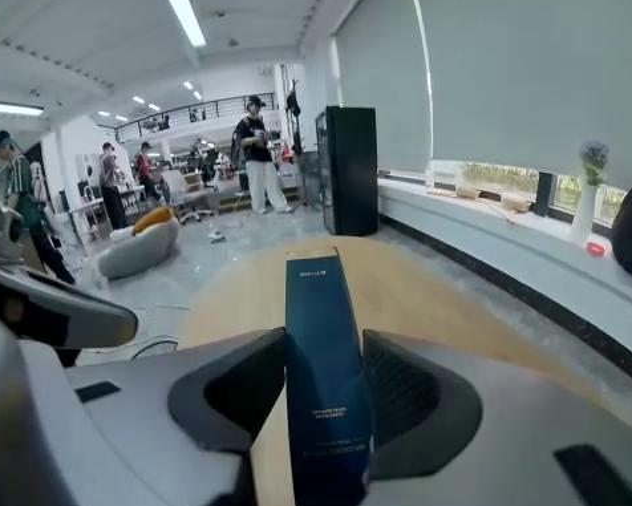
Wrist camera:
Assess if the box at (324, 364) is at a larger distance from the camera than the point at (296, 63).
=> no
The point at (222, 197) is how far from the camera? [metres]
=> 3.482 m
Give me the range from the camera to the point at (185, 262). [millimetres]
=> 1608 mm
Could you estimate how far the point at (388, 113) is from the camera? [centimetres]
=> 158.6 cm
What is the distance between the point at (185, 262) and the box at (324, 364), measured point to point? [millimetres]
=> 1900 mm
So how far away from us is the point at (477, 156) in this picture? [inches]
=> 36.2 in
